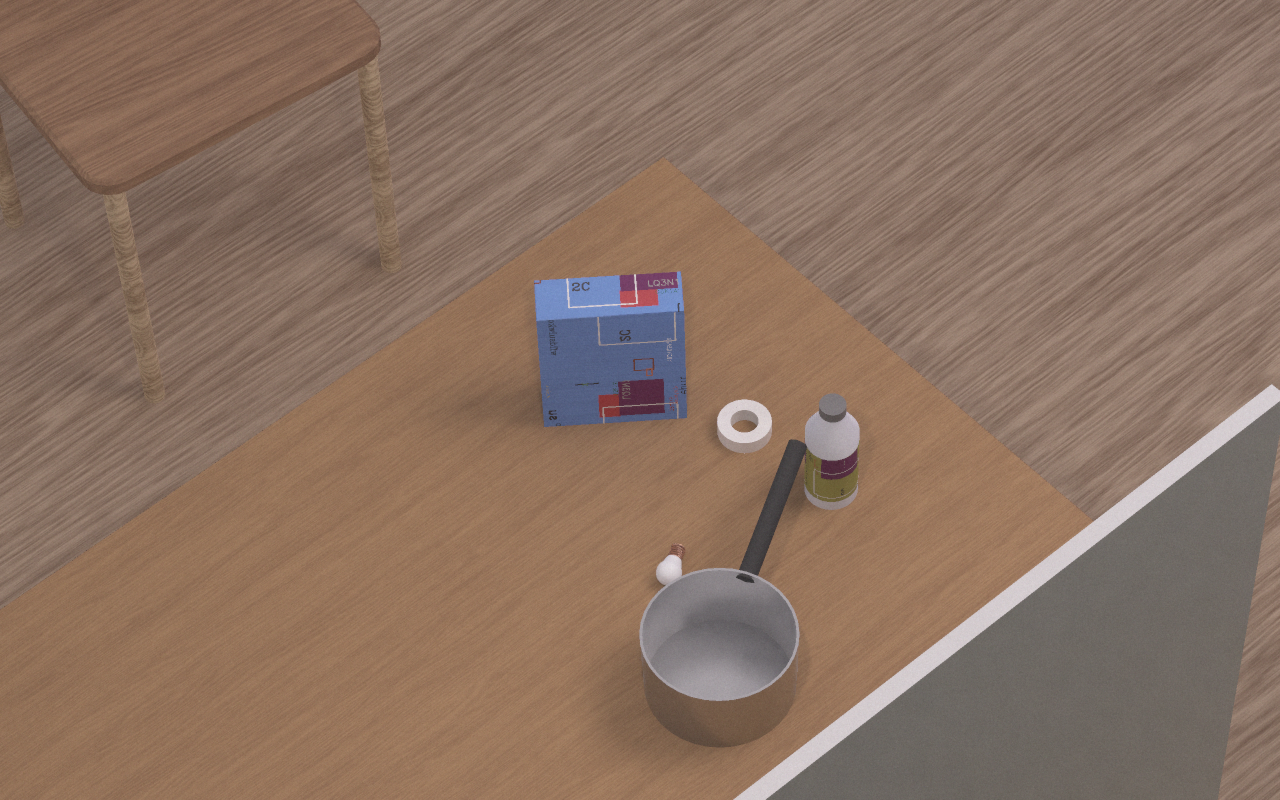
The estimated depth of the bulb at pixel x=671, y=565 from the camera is 435 centimeters.
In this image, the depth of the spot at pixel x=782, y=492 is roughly 430 centimeters.
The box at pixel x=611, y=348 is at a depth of 440 centimeters.
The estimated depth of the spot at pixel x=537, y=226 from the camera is 551 centimeters.
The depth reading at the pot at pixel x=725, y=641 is 432 centimeters.
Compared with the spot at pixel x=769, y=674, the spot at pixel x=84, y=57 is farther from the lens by 81 centimeters.
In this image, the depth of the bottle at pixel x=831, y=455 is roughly 435 centimeters.
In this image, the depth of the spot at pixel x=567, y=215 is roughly 552 centimeters.
